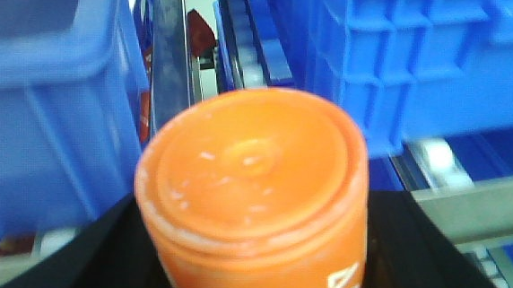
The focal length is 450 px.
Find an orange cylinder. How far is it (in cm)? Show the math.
Pixel: (251, 183)
Edge pixels: (140, 209), (366, 209)
Apparent size = 366 - 140 = 226 px
Physical size ≈ 4.2 cm
Depth = focal length · physical size / apparent size = 450 · 4.2 / 226 = 8.4 cm
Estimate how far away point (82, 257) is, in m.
0.081
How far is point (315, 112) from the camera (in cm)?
9.6
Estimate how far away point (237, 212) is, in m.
0.078
